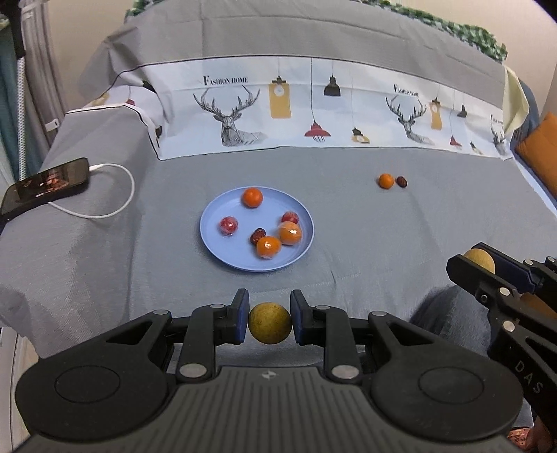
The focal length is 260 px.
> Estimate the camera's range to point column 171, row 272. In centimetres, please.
39.1 centimetres.
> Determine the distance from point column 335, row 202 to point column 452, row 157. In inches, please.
22.5 inches.
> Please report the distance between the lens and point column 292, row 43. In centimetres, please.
59.3 centimetres.
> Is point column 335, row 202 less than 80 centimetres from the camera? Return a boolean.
True
